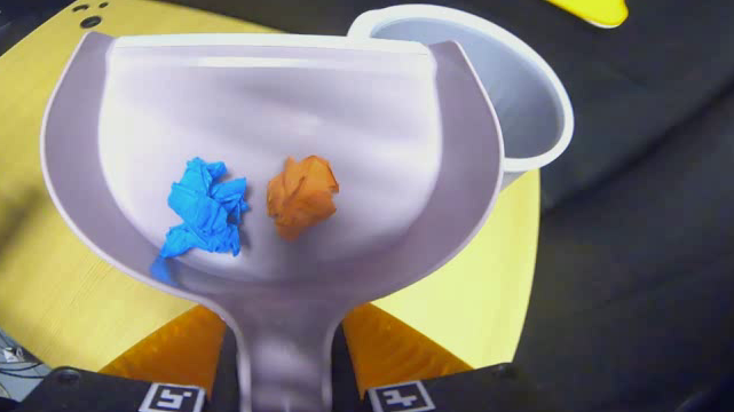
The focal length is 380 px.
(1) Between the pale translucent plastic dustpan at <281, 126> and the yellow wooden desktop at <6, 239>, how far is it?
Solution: Looks like 49.0 centimeters.
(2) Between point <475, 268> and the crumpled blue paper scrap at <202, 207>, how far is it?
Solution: Looks like 40.0 centimeters.
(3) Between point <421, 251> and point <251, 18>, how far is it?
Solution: Looks like 60.1 centimeters.
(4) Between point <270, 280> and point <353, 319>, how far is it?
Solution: Looks like 4.7 centimeters.
